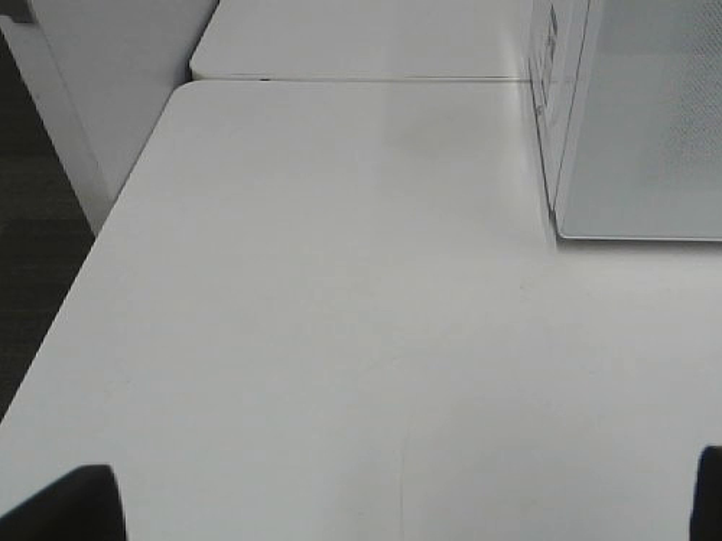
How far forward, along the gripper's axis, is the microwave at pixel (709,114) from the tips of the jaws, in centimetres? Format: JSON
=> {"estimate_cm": 35.6}
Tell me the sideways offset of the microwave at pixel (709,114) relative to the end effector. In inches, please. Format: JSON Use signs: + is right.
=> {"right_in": 7.7}
